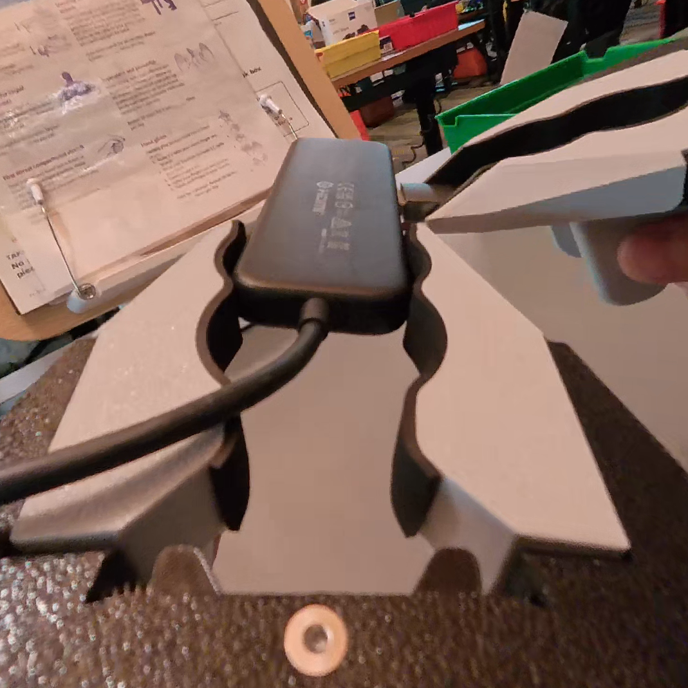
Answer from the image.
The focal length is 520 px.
The z-distance from the camera to the spot at pixel [154, 119] is 38.5 centimetres.
From where the picture was taken, the spot at pixel [519, 386] is about 8.7 centimetres away.
The spot at pixel [320, 354] has a depth from the camera of 39.7 centimetres.
